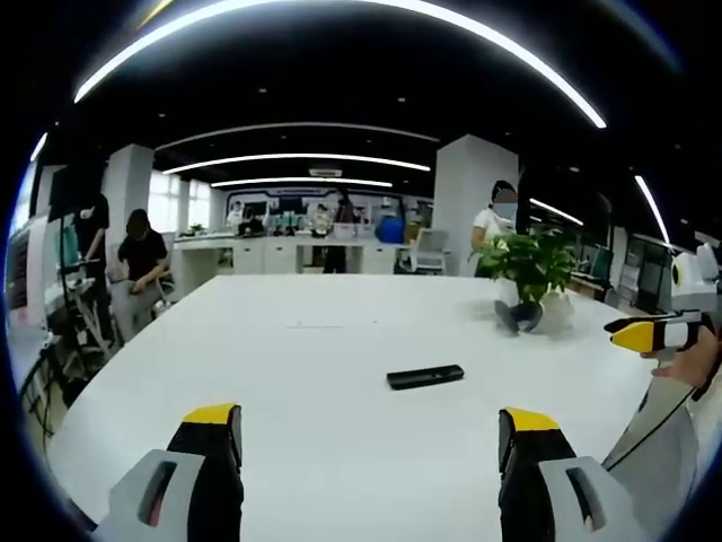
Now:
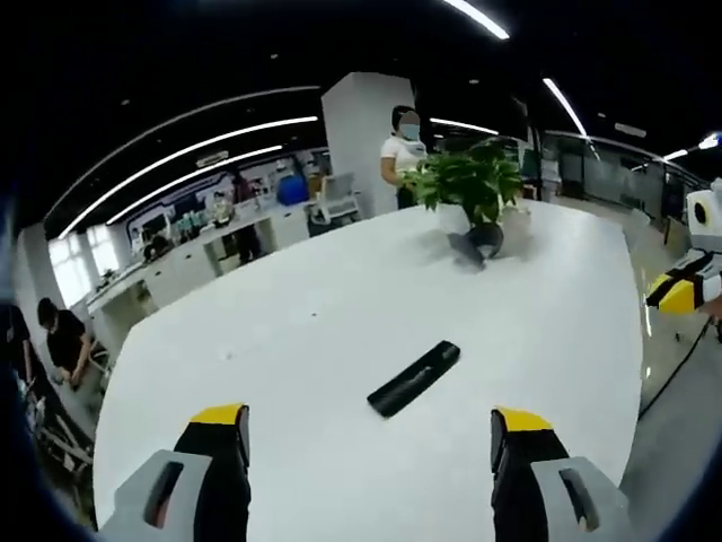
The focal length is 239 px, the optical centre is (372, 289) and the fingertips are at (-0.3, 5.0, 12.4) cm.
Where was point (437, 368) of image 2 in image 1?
[443, 377]
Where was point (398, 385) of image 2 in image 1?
[411, 376]
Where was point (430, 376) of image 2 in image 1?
[437, 380]
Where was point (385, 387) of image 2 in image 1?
[402, 373]
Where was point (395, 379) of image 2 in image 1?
[411, 372]
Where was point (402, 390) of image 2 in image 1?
[413, 380]
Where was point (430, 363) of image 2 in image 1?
[440, 373]
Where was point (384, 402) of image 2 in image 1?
[397, 381]
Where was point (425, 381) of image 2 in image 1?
[432, 381]
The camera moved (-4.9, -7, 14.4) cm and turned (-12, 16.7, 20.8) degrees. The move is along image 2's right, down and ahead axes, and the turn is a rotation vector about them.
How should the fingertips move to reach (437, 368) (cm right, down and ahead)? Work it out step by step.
Same point in image 1: (443, 377)
Lens distortion: small
Without the rotation = (443, 377) rotated by (12, -16.7, -20.8) degrees = (386, 305)
Shift in y = 305 - 368 = -63 px
Pixels from centre = 305 - 289 = 16 px
Depth = (focal length · move down - pixels from centre · move ahead) / shift = (239 · (-7) - 16 · 14.4) / (-63) = (-1673 - 230.4) / (-63) = -1903.4 / (-63) = 30.2 cm
Right of the camera ≈ 8.7 cm
Down from the camera ≈ 10.7 cm
Offset = (right, down, depth) - fingertips = (8.7, 10.7, 30.2) - (-0.3, 5.0, 12.4) = (9.0, 5.7, 17.8) cm
Between the fingers? no
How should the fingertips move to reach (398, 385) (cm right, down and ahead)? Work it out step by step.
Same point in image 1: (411, 376)
Lens distortion: small
Without the rotation = (411, 376) rotated by (12, -16.7, -20.8) degrees = (360, 316)
Shift in y = 316 - 385 = -69 px
Pixels from centre = 316 - 289 = 27 px
Depth = (focal length · move down - pixels from centre · move ahead) / shift = (239 · (-7) - 27 · 14.4) / (-69) = (-1673 - 388.8) / (-69) = -2061.8 / (-69) = 29.9 cm
Right of the camera ≈ 3.5 cm
Down from the camera ≈ 12.8 cm
Offset = (right, down, depth) - fingertips = (3.5, 12.8, 29.9) - (-0.3, 5.0, 12.4) = (3.8, 7.8, 17.5) cm
Between the fingers? no
